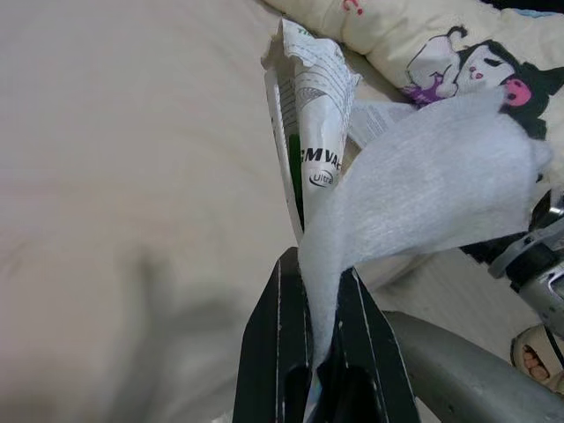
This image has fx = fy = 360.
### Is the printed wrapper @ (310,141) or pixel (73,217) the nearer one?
The printed wrapper @ (310,141) is in front.

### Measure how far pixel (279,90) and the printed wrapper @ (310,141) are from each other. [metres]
About 0.029 metres.

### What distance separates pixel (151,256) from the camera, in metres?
That's 0.272 metres.

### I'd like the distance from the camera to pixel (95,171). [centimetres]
Close to 29.7 centimetres.

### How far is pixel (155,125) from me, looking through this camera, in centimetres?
34.6 centimetres.

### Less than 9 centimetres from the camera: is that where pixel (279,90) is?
No.

